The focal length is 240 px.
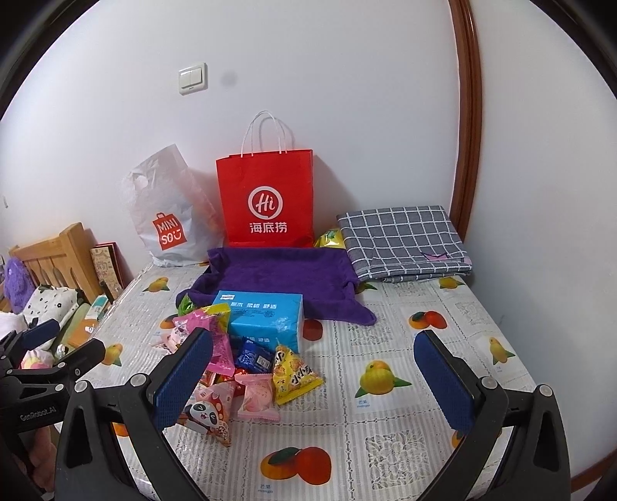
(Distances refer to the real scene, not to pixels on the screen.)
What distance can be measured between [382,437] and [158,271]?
0.66 meters

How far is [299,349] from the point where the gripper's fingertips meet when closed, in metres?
0.25

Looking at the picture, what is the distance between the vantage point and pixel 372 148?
0.59m

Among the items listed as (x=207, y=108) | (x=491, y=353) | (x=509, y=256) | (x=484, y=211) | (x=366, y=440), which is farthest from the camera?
(x=484, y=211)

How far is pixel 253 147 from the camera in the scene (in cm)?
58.0

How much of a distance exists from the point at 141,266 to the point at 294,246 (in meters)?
0.66

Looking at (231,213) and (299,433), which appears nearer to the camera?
(299,433)

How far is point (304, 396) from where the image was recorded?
291 millimetres

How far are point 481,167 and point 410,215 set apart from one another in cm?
28.3

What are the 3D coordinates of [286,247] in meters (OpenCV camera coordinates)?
(-0.068, -0.037, 0.600)

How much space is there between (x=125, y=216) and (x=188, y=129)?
1.341 ft

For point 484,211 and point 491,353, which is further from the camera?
point 484,211

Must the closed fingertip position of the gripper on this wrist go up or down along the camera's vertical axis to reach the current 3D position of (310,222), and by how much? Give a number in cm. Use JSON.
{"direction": "up", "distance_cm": 13.4}

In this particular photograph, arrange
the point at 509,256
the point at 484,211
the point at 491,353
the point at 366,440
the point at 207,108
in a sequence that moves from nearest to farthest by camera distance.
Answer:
the point at 366,440 < the point at 491,353 < the point at 509,256 < the point at 207,108 < the point at 484,211

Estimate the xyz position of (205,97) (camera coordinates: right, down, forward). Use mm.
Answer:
(-296, -456, 489)

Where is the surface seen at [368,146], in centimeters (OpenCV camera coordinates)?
(15.2, -32.0, 58.6)

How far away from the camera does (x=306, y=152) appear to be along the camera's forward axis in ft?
1.62

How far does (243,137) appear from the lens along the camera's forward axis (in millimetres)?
562

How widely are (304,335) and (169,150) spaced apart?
1.682ft

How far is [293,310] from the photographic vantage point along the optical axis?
0.37m

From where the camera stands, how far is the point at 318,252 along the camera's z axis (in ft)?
1.95

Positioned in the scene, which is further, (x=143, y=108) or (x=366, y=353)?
(x=143, y=108)

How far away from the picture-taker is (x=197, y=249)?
22.73 inches

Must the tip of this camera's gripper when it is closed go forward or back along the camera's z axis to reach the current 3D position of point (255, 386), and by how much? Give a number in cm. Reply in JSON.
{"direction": "forward", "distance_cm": 14.9}

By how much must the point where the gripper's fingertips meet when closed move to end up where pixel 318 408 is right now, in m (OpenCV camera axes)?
(0.006, 0.157, 0.145)

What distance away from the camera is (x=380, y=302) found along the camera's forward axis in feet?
1.54

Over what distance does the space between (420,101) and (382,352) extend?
0.65 meters
